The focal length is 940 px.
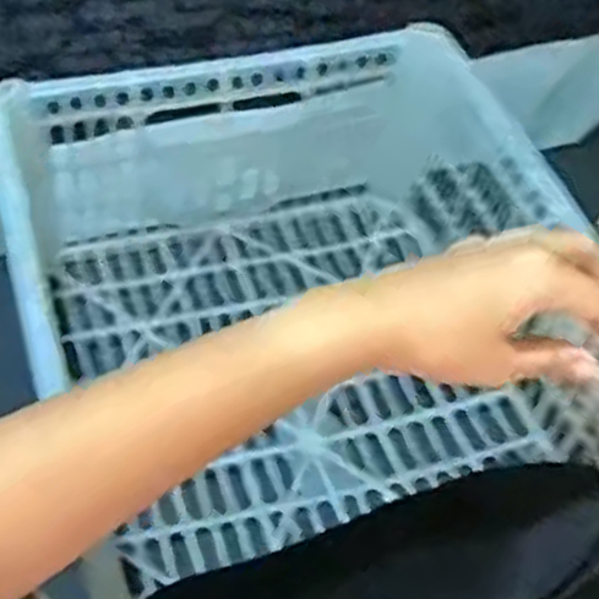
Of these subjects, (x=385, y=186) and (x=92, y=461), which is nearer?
(x=92, y=461)

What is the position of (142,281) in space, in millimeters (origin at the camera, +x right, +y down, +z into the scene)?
(-114, -11, 685)

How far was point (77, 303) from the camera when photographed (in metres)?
0.662

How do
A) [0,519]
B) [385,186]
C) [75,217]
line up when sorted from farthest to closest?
1. [385,186]
2. [75,217]
3. [0,519]

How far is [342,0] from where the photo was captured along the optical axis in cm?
89.2

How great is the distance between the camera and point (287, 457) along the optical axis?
0.588 metres

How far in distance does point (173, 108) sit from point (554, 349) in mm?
336

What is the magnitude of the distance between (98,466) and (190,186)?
1.277ft

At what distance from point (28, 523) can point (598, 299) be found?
257 mm

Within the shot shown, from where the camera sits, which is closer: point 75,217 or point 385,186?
point 75,217

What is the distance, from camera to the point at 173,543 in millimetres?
536

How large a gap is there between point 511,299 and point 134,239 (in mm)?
387

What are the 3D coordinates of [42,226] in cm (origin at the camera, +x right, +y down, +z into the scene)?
(-17.9, -4.9, 65.6)

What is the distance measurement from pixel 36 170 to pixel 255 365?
0.340 metres

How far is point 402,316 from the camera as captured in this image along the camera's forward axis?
0.372 meters

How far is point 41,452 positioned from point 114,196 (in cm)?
37.5

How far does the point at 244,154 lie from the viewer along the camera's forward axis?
2.243 feet

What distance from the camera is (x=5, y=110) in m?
0.600

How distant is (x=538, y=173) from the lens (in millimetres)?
603

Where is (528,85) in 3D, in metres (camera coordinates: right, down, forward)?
(0.238, -0.219, 1.059)

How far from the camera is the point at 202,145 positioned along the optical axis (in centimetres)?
66.9

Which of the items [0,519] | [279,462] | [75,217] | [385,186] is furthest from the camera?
[385,186]

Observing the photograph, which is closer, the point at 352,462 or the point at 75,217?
the point at 352,462
